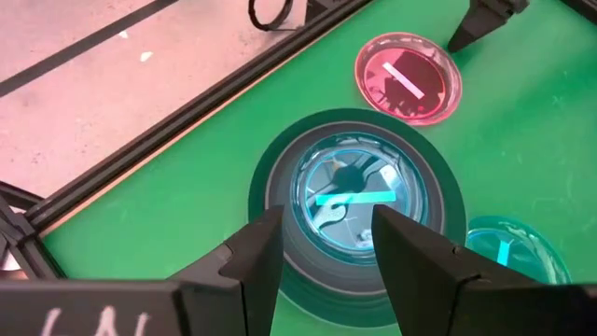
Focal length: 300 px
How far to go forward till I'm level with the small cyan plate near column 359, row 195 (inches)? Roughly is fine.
9 inches
